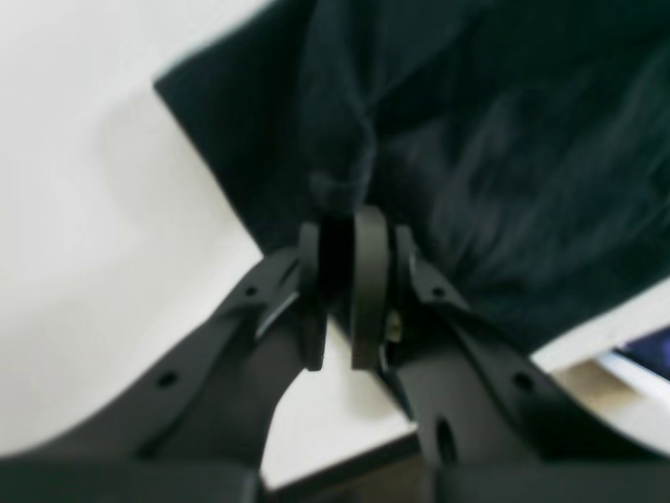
What's the range from the camera to point column 374, row 411 (centimetres)? A rough figure will do. Number only.
21

From where the camera is, is point column 42, row 52 the more distant one compared to point column 642, row 317? Write 1 for yes and 0 for no.
0

Please tell me the depth of point column 149, row 269 as seen from the camera. (in centimetres) A rough figure will do. Number only.
19

Depth to point column 259, row 200, please. (in centimetres) A rough figure will do. Number only.
17

If I'm looking through this camera, how far away is point column 281, row 66 (centimetres)? A rough figure will do. Number only.
15

Estimate depth: point column 236, row 235. (in centimetres) A rough figure will do. Number only.
18

what is distance between point column 642, row 317 and point column 42, row 52
(in centimetres) A rough figure will do. Number only.
34

Any idea how far point column 149, row 269 is from point column 236, row 235 (centimetres)? A rough figure will do. Number only.
5

